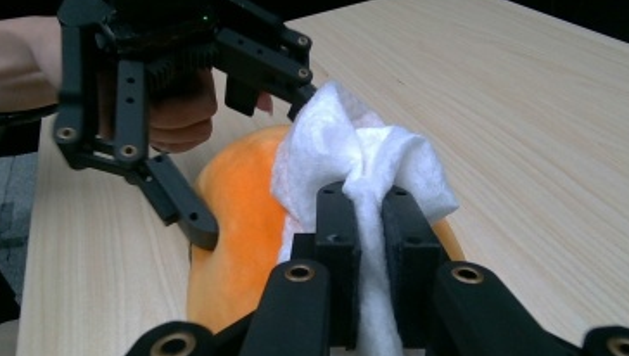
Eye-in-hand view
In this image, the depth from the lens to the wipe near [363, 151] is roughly 94 millimeters.
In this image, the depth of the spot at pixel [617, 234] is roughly 229 millimeters.
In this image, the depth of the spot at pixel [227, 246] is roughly 107 millimeters.
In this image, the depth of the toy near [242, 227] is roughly 106 millimeters.
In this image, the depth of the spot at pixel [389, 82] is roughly 389 millimeters.
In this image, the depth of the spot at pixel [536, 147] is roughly 295 millimeters.
